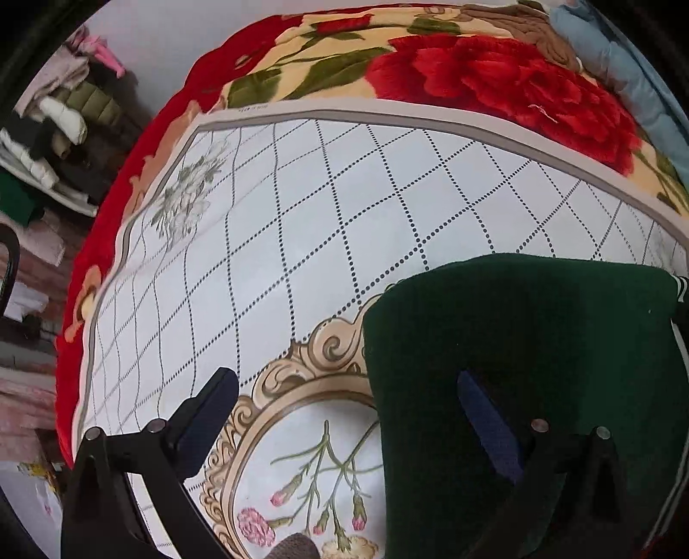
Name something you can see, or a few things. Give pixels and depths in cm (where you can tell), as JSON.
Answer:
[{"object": "dark green garment", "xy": [526, 343]}, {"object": "red rose blanket", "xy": [496, 73]}, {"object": "white printed mat", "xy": [300, 223], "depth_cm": 21.4}, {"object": "light blue cloth", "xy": [625, 69]}]

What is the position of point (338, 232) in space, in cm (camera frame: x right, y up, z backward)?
(-0.7, 4.4, -20.3)

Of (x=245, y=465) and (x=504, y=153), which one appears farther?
(x=504, y=153)

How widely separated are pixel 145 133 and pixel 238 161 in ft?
1.390

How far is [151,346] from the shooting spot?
8.50 inches

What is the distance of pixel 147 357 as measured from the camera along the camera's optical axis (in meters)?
0.213

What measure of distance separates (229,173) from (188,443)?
0.944ft

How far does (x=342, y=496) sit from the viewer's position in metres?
0.141

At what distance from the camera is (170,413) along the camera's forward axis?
0.186 meters

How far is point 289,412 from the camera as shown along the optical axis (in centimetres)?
16.8

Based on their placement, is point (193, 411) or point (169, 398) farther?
point (169, 398)

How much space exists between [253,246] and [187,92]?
57.5 centimetres

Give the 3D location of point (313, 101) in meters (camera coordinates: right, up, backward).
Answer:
(-0.043, 0.246, -0.279)

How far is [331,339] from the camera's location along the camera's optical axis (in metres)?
0.178

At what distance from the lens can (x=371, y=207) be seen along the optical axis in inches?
8.00

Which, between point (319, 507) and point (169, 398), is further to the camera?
point (169, 398)

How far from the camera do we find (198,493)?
157mm

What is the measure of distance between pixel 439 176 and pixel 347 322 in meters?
0.149
